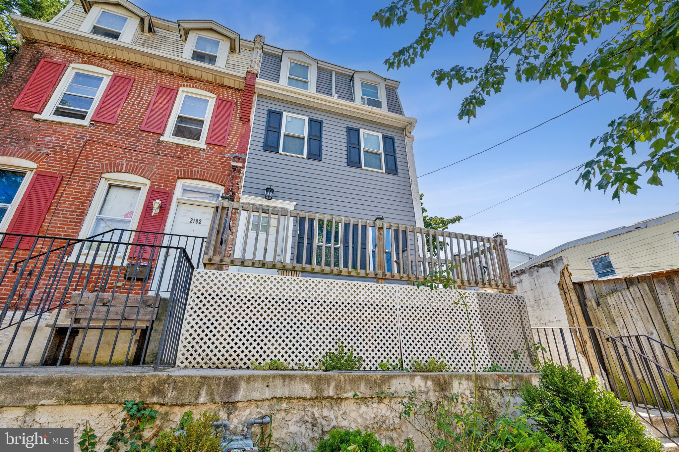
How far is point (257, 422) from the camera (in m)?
2.668
